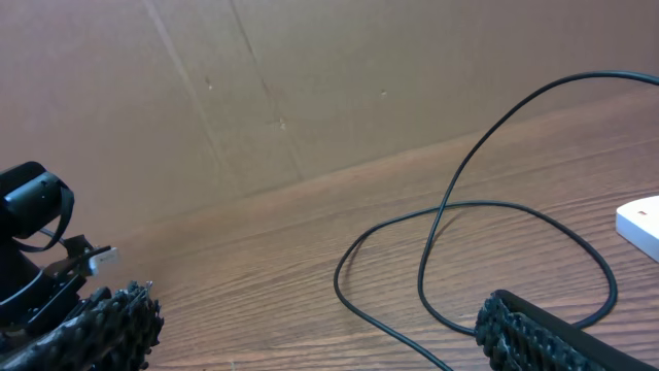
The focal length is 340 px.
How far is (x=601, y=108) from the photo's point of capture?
504mm

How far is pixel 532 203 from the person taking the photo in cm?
37.6

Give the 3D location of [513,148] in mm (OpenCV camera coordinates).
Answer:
(276, -52, 492)

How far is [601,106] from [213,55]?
24.81 inches

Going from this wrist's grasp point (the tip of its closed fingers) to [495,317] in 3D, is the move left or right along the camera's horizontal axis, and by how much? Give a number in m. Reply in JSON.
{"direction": "right", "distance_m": 0.047}

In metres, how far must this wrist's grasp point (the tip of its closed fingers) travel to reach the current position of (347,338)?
0.237

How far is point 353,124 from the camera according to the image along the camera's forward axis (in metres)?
0.597

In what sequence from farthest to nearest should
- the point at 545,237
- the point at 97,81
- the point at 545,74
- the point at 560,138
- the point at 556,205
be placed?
the point at 97,81
the point at 545,74
the point at 560,138
the point at 556,205
the point at 545,237

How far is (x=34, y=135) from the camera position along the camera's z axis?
679 mm

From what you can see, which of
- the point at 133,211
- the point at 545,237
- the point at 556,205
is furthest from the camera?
the point at 133,211

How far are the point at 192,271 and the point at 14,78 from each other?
1.728 feet

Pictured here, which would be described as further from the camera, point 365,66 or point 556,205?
point 365,66

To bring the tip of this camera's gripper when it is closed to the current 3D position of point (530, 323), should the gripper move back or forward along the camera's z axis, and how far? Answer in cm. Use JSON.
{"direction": "back", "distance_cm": 1.8}

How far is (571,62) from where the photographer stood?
0.514 meters

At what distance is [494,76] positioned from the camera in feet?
1.758

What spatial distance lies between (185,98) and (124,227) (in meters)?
0.357

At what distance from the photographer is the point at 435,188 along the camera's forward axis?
0.472 metres

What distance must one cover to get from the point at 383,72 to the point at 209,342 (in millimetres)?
462

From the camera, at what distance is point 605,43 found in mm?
499

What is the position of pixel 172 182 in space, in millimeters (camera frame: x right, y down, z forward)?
(-320, -2, 692)

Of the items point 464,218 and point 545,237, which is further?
point 464,218

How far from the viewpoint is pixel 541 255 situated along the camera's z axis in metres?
0.310

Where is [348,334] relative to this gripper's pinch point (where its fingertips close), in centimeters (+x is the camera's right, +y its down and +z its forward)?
(2.0, 10.4, 21.3)

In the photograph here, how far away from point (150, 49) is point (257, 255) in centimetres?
40.9

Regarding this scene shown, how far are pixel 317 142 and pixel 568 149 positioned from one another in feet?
1.260

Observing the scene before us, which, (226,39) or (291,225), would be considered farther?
(226,39)

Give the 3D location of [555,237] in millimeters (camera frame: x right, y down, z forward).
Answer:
(222, 52, 322)
